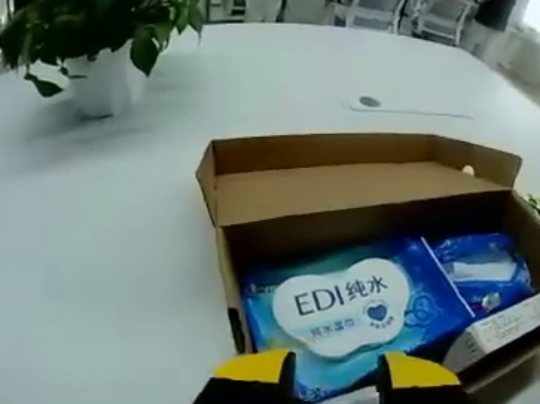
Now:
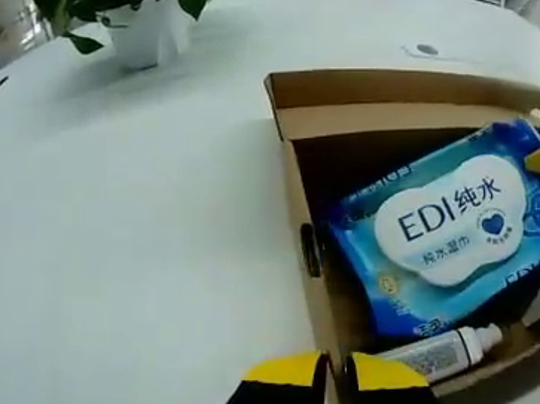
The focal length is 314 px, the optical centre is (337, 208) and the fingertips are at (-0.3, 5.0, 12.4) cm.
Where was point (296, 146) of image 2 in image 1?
[226, 231]
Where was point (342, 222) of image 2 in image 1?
[246, 291]
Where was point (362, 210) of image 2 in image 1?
[264, 284]
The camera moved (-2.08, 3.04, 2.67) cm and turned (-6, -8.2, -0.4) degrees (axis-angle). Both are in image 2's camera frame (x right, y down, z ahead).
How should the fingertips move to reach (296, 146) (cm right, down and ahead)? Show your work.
Match in image 1: (226, 231)
Lens distortion: small
Corrected for the turn = (226, 231) rotated by (6, 8.2, 0.4) degrees = (275, 197)
Disparity in y = 197 − 146 = 51 px
Pixels from centre = 197 − 208 = -11 px
Depth = (focal length × move down − pixels from centre × move ahead) / disparity = (314 × 3.04 − (-11) × 2.67) / 51 = (954.56 − (-29.37)) / 51 = 983.93 / 51 = 19.3 cm
Right of the camera = (x − centre x) × depth / focal length = (296 − 337) × 19.3 / 314 = -2.5 cm
Down from the camera = (y − centre y) × depth / focal length = (146 − 208) × 19.3 / 314 = -3.8 cm
Offset = (right, down, depth) − fingertips = (-2.5, -3.8, 19.3) − (-0.3, 5.0, 12.4) = (-2.2, -8.8, 6.9) cm
Between the fingers? no
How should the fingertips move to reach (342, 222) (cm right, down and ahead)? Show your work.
Match in image 1: (246, 291)
Lens distortion: too large to triangulate
Estimated depth ≈ 20.6 cm
Right of the camera = (x − centre x) × depth / focal length = (342 − 337) × 20.6 / 314 = 0.3 cm
Down from the camera = (y − centre y) × depth / focal length = (222 − 208) × 20.6 / 314 = 0.9 cm
Offset = (right, down, depth) − fingertips = (0.3, 0.9, 20.6) − (-0.3, 5.0, 12.4) = (0.6, -4.1, 8.2) cm
Between the fingers? no
